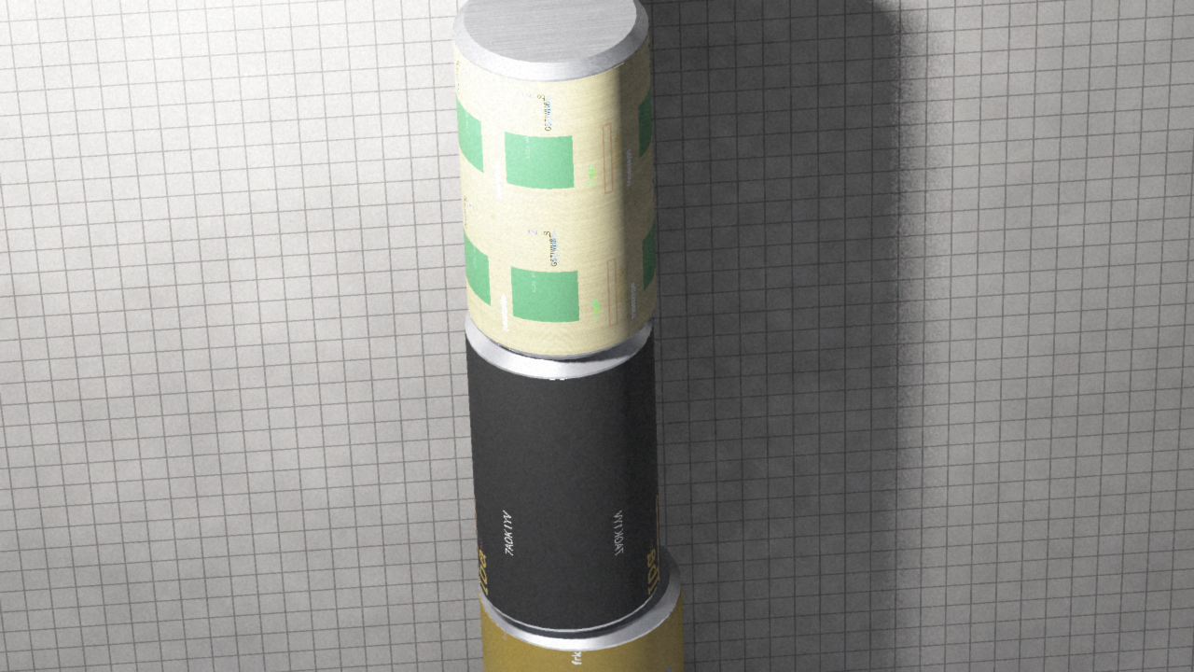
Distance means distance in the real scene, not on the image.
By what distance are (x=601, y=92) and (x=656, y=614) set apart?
0.234m

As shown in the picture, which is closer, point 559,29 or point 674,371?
point 559,29

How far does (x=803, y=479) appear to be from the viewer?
1875 mm

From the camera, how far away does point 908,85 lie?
5.818 feet

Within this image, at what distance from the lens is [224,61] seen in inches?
68.73

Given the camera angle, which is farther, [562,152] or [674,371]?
[674,371]

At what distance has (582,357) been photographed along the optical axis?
5.604 ft

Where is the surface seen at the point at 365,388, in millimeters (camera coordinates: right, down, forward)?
(-86, 20, 1835)

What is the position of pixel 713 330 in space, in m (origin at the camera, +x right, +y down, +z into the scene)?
(0.043, -0.002, 1.831)

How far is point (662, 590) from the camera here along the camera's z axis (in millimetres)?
1799

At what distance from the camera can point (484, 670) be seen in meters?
1.825

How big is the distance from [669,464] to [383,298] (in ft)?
0.439

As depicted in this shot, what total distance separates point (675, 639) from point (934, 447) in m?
0.136

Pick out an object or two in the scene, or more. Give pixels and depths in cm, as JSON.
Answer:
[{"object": "can", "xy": [556, 173], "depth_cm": 165.8}]

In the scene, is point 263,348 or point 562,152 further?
point 263,348

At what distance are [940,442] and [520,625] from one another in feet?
0.620

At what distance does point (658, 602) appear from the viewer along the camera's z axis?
1.794 meters

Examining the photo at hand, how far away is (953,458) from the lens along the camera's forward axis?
1.875 metres
